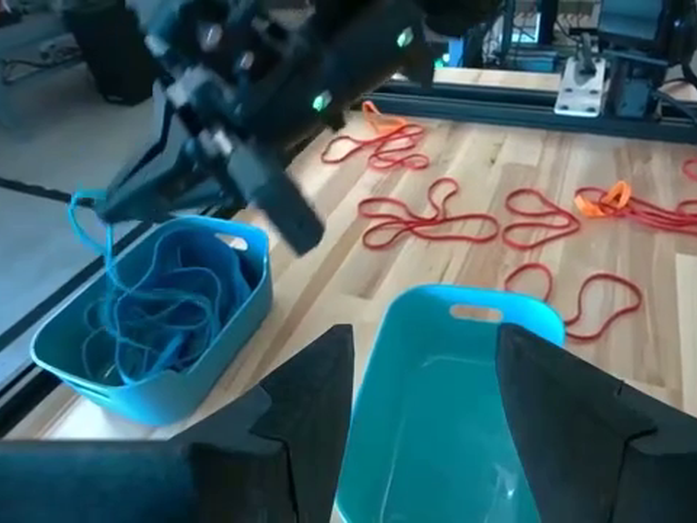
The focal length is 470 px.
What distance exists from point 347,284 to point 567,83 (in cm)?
42.6

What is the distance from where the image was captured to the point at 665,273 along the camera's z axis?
35.3 centimetres

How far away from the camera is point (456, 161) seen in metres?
0.522

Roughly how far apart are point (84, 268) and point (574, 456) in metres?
2.125

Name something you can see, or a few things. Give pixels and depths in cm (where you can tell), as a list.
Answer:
- grey-blue basket (66,356): 31.9 cm
- single blue-teal band (92,234)

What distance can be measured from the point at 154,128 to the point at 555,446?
10.38 inches

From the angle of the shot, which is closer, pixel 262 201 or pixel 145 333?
pixel 262 201

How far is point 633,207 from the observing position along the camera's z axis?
0.418 metres

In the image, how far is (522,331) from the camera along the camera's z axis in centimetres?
9.7

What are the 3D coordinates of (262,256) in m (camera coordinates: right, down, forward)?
(-0.065, -0.004, 0.366)

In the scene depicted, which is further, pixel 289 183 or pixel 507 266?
pixel 507 266

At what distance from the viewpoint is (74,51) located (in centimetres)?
336.3

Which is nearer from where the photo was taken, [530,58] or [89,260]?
[89,260]

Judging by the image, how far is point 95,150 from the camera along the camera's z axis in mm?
2722

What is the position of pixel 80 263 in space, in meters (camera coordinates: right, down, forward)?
(-1.053, 0.009, 1.943)

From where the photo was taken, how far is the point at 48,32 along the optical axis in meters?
3.189

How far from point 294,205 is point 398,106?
0.456 m

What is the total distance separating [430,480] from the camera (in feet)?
0.850
